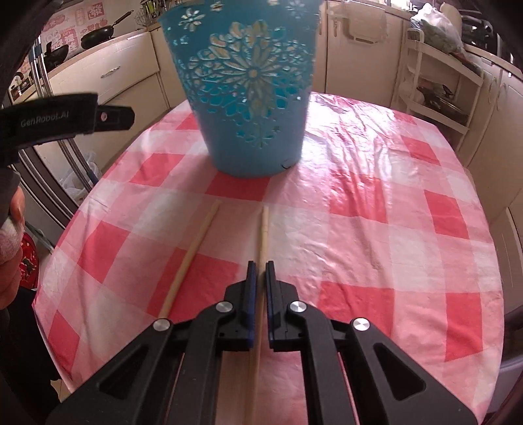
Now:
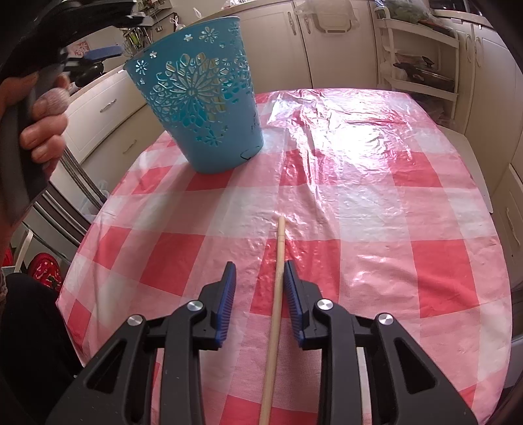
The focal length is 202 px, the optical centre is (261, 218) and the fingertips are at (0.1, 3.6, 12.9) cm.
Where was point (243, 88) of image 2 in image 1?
[309, 85]
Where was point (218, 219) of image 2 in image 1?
[255, 244]
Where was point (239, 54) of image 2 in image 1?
[315, 45]
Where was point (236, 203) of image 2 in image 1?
[278, 226]
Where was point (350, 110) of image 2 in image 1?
[389, 135]
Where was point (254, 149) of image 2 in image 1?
[296, 158]
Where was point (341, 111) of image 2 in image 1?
[380, 132]
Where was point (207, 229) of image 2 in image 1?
[241, 256]
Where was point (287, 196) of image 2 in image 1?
[339, 228]
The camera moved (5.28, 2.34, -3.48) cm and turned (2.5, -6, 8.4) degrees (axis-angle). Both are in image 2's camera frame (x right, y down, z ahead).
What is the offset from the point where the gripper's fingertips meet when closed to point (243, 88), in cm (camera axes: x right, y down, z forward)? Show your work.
In image 1: (309, 85)
Lens distortion: too large to triangulate
Estimated depth: about 16.5 cm
Right of the camera: about -1.8 cm
Down from the camera: about -12.7 cm
From the fingertips = (right, down, depth) - fingertips = (-1.8, -12.7, 16.5) - (0.1, 3.6, 12.9) = (-1.9, -16.3, 3.6) cm
If I closed now, would that point be between the fingertips? no
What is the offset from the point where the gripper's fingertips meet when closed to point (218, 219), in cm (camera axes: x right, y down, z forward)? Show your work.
In image 1: (255, 244)
Lens distortion: small
Corrected for the turn = (255, 244) rotated by (-2.5, 6, -8.4) degrees = (281, 252)
Shift in x = 281 - 218 = 63 px
Pixels from centre = 281 - 261 = 20 px
Depth = (focal length * move right - pixels from centre * move ahead) / shift = (202 * 5.28 - 20 * (-3.48)) / 63 = (1066.56 - (-69.6)) / 63 = 1136.16 / 63 = 18.0 cm
Right of the camera = (x - centre x) * depth / focal length = (218 - 261) * 18.0 / 202 = -3.8 cm
Down from the camera = (y - centre y) * depth / focal length = (219 - 218) * 18.0 / 202 = 0.1 cm
From the fingertips = (right, down, depth) - fingertips = (-3.8, 0.1, 18.0) - (0.1, 3.6, 12.9) = (-3.9, -3.5, 5.1) cm
If I closed now, would that point be between the fingertips? no
